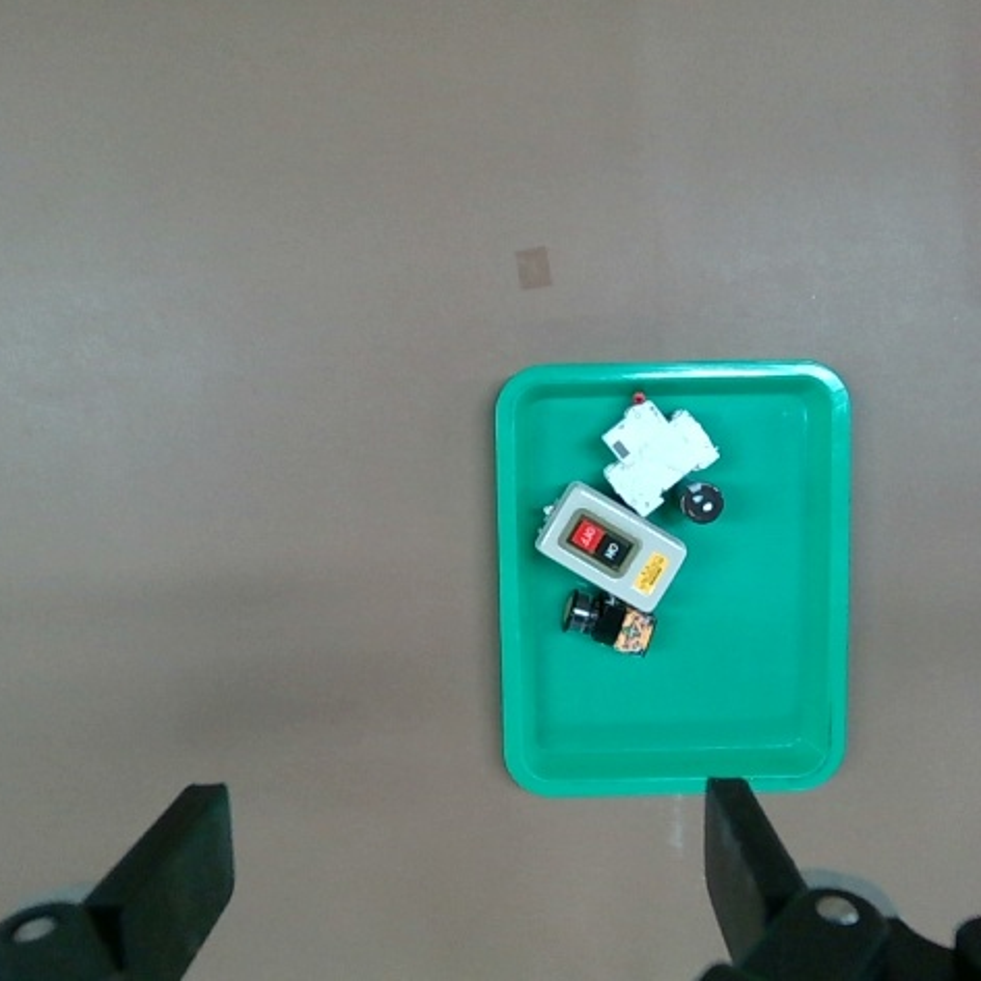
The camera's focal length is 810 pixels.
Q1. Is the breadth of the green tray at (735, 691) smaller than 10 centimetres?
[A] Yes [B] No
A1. [B] No

